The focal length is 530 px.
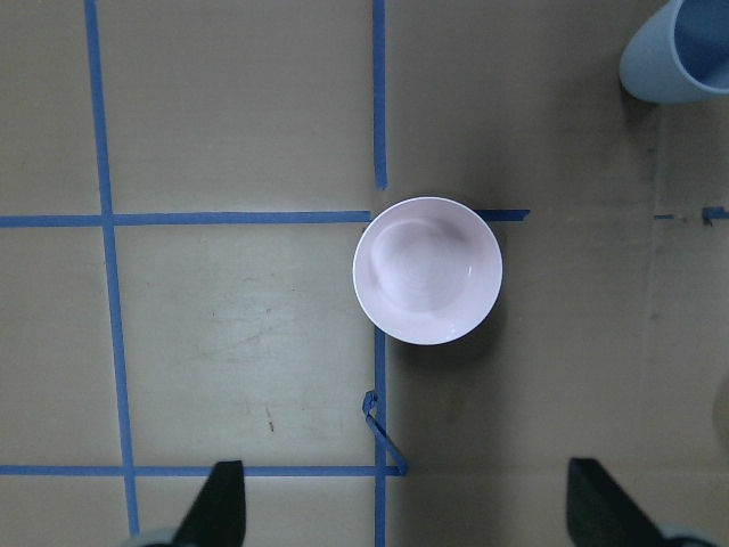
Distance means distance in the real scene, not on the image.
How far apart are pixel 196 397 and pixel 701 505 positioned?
1.688 ft

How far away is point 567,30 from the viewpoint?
0.478 m

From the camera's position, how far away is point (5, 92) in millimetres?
485

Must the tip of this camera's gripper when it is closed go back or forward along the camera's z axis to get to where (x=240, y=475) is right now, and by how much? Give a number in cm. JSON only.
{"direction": "back", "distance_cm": 2.1}

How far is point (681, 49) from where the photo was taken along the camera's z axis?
0.444 metres

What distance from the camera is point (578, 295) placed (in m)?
0.505

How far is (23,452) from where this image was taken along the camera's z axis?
1.712 ft

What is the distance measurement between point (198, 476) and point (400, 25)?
47.4 cm

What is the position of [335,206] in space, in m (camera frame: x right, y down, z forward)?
(-0.032, -0.062, 0.498)

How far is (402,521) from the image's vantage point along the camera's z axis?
52.9 cm

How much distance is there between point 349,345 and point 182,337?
161 mm

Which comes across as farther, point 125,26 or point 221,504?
point 125,26

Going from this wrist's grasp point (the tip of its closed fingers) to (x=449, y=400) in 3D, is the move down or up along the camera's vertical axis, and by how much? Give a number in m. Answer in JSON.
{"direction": "down", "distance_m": 0.067}

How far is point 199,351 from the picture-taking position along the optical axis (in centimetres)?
51.1

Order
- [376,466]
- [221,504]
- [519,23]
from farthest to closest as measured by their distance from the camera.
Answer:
[376,466], [519,23], [221,504]

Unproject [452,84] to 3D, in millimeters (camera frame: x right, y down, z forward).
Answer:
(77, -173, 484)

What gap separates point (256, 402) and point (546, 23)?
1.468 ft

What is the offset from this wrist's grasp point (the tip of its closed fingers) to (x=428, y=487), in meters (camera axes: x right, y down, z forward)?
(0.047, 0.155, 0.365)

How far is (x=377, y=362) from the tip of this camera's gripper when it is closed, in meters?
0.349

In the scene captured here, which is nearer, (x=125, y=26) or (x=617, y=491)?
(x=617, y=491)

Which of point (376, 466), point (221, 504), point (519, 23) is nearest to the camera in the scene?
point (221, 504)

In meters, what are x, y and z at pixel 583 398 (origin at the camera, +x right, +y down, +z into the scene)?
(0.210, 0.123, 0.515)

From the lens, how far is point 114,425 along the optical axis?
0.519 metres

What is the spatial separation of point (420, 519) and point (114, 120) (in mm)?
486

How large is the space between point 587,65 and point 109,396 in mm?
551

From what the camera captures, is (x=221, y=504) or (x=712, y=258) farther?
(x=712, y=258)

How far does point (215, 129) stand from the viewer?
48.9 cm
